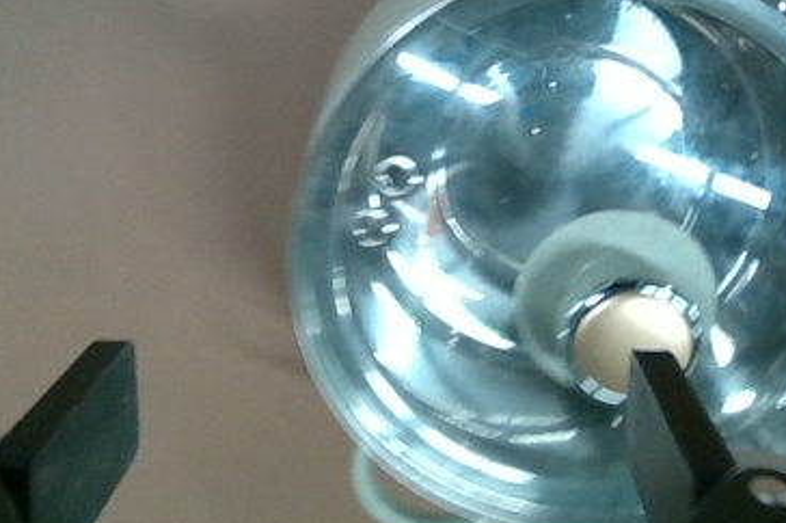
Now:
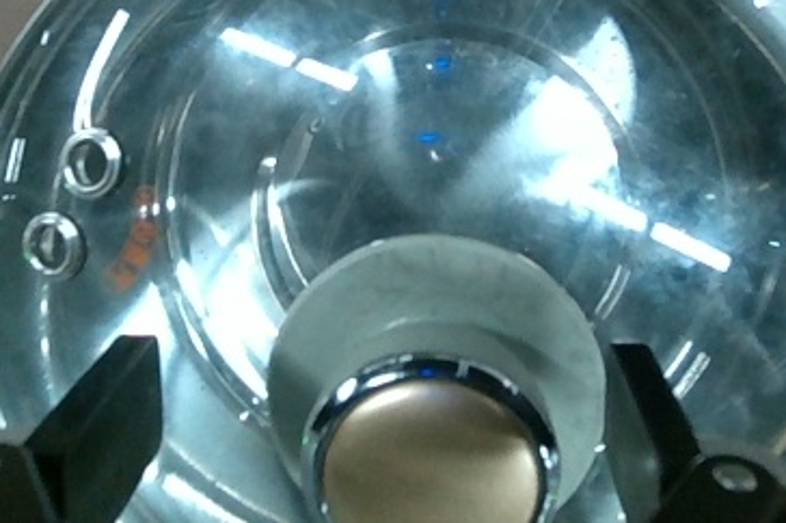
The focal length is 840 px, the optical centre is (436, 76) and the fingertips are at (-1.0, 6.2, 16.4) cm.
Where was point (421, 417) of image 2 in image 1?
[625, 316]
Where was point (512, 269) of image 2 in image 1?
[661, 227]
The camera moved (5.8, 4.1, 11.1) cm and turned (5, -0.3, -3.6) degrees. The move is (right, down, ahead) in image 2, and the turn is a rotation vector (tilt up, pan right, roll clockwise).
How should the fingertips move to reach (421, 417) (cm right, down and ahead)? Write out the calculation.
In image 1: (625, 316)
Lens distortion: small
Corrected for the turn = (625, 316) rotated by (-5, 0.3, 3.6) degrees = (617, 410)
Parallax in x = 617 - 421 = 196 px
Pixels from centre = 617 - 436 = 181 px
Depth = (focal length * move right - pixels from centre * move ahead) / parallax = (840 * 5.8 - 181 * 11.1) / 196 = (4872 - 2009.1) / 196 = 2862.9 / 196 = 14.6 cm
Right of the camera = (x - centre x) * depth / focal length = (421 - 436) * 14.6 / 840 = -0.3 cm
Down from the camera = (y - centre y) * depth / focal length = (417 - 76) * 14.6 / 840 = 5.9 cm
From the fingertips = (right, down, depth) - fingertips = (-0.3, 5.9, 14.6) - (-1.0, 6.2, 16.4) = (0.7, -0.3, -1.8) cm
Between the fingers? yes
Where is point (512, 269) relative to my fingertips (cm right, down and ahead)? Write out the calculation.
In image 1: (661, 227)
Lens distortion: small
Corrected for the turn = (661, 227) rotated by (-5, 0.3, 3.6) degrees = (658, 319)
Parallax in x = 658 - 512 = 146 px
Pixels from centre = 658 - 436 = 222 px
Depth = (focal length * move right - pixels from centre * move ahead) / parallax = (840 * 5.8 - 222 * 11.1) / 146 = (4872 - 2464.2) / 146 = 2407.8 / 146 = 16.5 cm
Right of the camera = (x - centre x) * depth / focal length = (512 - 436) * 16.5 / 840 = 1.5 cm
Down from the camera = (y - centre y) * depth / focal length = (269 - 76) * 16.5 / 840 = 3.8 cm
From the fingertips = (right, down, depth) - fingertips = (1.5, 3.8, 16.5) - (-1.0, 6.2, 16.4) = (2.5, -2.4, 0.1) cm
Between the fingers? no
